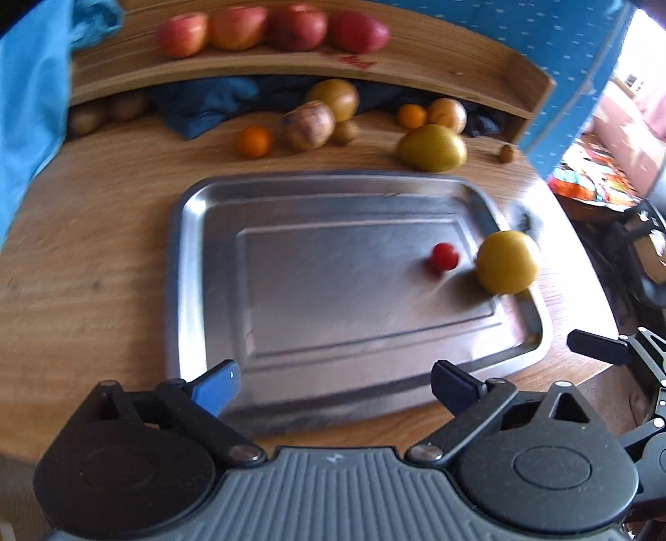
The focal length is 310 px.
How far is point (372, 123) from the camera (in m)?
0.34
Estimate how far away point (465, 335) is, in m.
0.22
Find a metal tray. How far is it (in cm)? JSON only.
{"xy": [304, 279], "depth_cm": 22.1}
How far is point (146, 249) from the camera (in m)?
0.21
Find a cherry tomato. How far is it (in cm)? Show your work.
Pixel: (445, 258)
Endpoints: (441, 271), (448, 243)
Span in the image = √((448 − 441)² + (271 − 243)²) = 29 px
True span ≈ 2.3 cm
Depth = focal length × true span ÷ span in the image = 310 × 2.3 ÷ 29 = 24.6 cm
